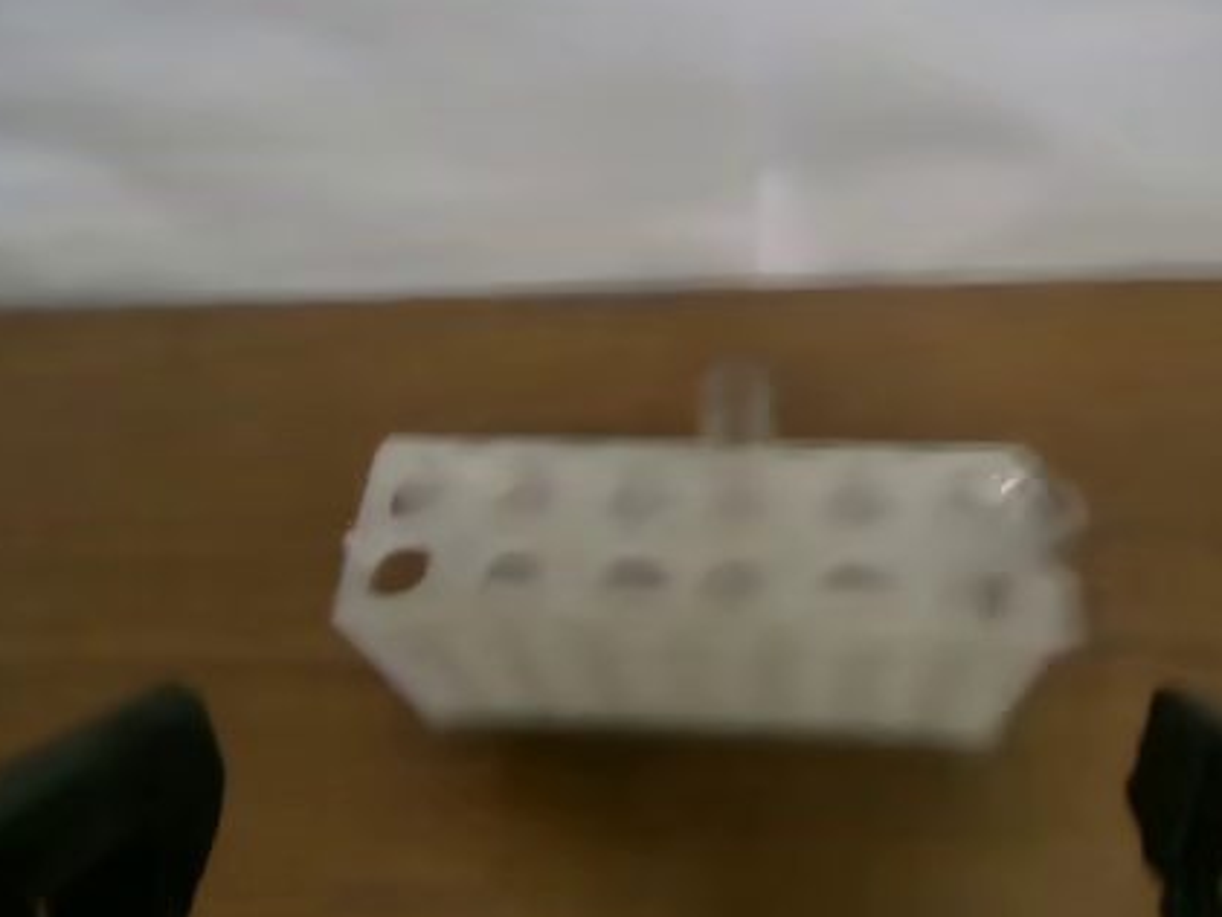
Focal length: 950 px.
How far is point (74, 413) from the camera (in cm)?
39.4
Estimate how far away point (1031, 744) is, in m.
0.295
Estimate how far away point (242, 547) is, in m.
0.353
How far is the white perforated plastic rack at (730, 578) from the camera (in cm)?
24.2
